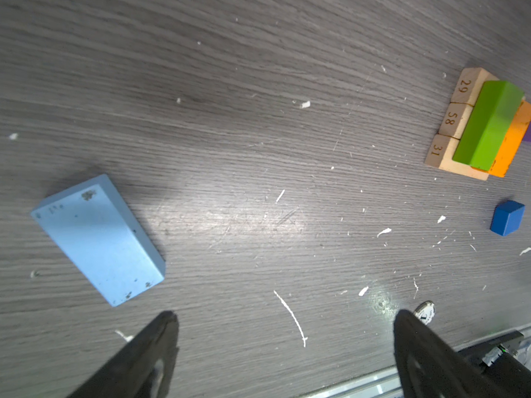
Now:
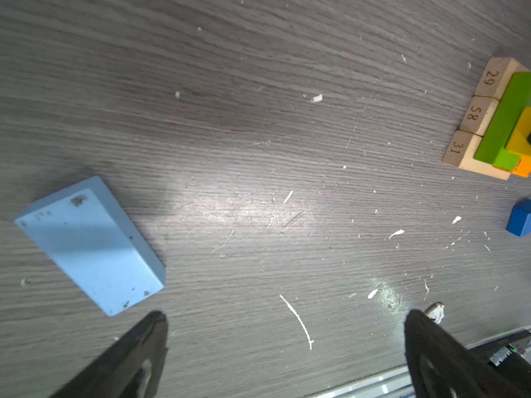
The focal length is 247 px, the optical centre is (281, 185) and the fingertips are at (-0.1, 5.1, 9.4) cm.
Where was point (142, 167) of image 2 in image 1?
[146, 167]
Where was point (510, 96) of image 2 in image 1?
[482, 102]
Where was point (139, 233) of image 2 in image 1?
[141, 228]
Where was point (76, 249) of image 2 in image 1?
[85, 240]
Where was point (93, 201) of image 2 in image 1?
[101, 196]
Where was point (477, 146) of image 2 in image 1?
[455, 148]
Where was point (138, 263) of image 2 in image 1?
[140, 255]
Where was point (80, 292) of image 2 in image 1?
[85, 284]
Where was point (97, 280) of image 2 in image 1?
[103, 271]
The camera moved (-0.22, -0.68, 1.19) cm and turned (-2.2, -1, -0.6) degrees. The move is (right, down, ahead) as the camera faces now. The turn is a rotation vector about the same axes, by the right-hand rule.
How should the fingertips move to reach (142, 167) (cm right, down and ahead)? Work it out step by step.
In image 1: (146, 167)
Lens distortion: small
With the camera's turn undone = (146, 167) rotated by (2.2, 1, 0.6) degrees = (151, 156)
Shift in y = 156 - 167 = -11 px
Pixels from centre = 156 - 185 = -29 px
Depth = (focal length * move down - pixels from centre * move ahead) / shift = (247 * (-0.68) - (-29) * 1.19) / (-11) = (-167.96 - (-34.51)) / (-11) = -133.45 / (-11) = 12.1 cm
Right of the camera = (x - centre x) * depth / focal length = (142 - 281) * 12.1 / 247 = -6.8 cm
Down from the camera = (y - centre y) * depth / focal length = (167 - 185) * 12.1 / 247 = -0.9 cm
From the fingertips = (right, down, depth) - fingertips = (-6.8, -0.9, 12.1) - (-0.1, 5.1, 9.4) = (-6.7, -6.0, 2.7) cm
If I closed now, would that point be between the fingertips? no
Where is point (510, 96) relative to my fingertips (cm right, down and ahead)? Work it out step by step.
In image 1: (482, 102)
Lens distortion: small
With the camera's turn undone = (482, 102) rotated by (2.2, 1, 0.6) degrees = (493, 92)
Shift in x = 493 - 510 = -17 px
Pixels from centre = 493 - 281 = 212 px
Depth = (focal length * move right - pixels from centre * move ahead) / shift = (247 * (-0.22) - 212 * 1.19) / (-17) = (-54.34 - 252.28) / (-17) = -306.62 / (-17) = 18.0 cm
Right of the camera ~ 16.8 cm
Down from the camera ~ -6.1 cm
From the fingertips = (right, down, depth) - fingertips = (16.8, -6.1, 18.0) - (-0.1, 5.1, 9.4) = (16.9, -11.2, 8.6) cm
If I closed now, would that point be between the fingertips? no
